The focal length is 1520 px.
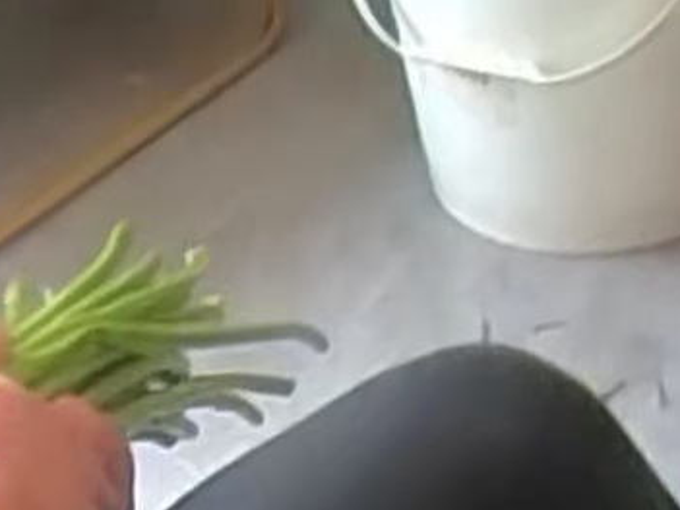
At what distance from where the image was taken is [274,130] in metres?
1.344

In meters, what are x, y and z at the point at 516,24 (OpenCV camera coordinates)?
(0.119, -0.156, 1.016)

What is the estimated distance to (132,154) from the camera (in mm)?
1442

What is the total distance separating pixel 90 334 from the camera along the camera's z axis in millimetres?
434

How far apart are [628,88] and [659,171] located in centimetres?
9.9

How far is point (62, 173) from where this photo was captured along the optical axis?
4.923 ft

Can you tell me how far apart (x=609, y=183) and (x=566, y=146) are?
51 millimetres

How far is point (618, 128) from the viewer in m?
1.066

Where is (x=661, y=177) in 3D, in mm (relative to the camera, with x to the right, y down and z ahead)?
(239, -57, 1109)

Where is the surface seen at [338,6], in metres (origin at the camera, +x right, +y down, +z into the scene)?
(-0.002, -0.222, 1.354)

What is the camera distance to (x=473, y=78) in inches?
41.82

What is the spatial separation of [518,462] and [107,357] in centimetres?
14.6

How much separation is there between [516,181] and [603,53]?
6.00 inches

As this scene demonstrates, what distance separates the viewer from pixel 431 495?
339 millimetres

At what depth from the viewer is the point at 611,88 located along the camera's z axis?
1.031 m

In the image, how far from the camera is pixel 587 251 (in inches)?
45.88
